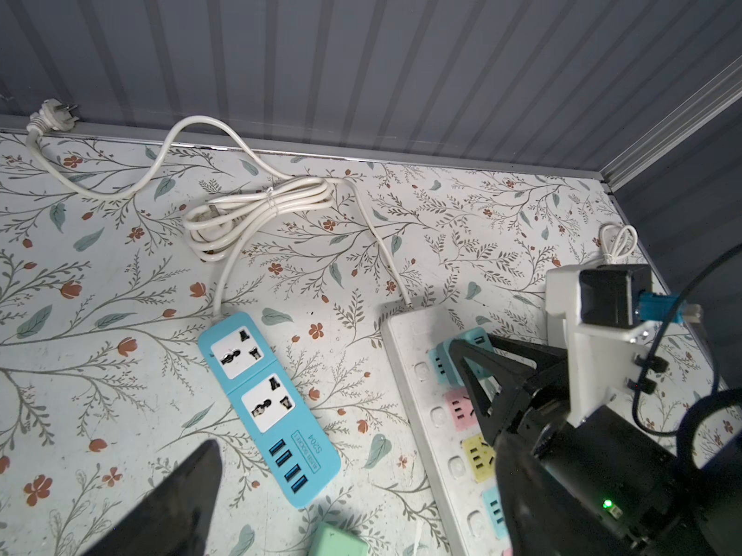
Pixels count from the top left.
end effector to the plug at (474, 339) axial ... 16.1 cm
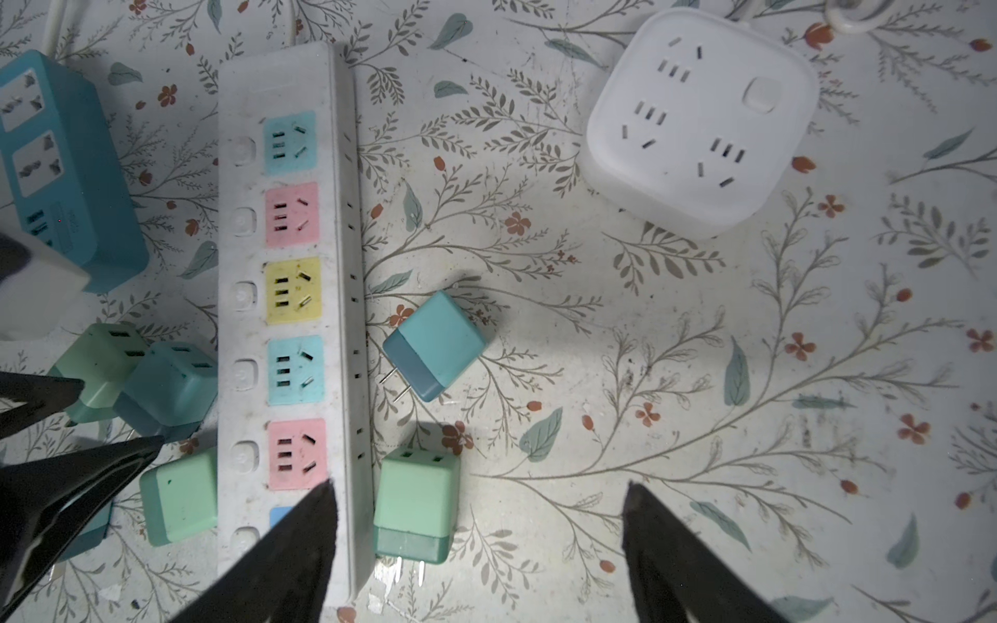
end effector to the power strip at (286, 70) axial ... 19.2 cm
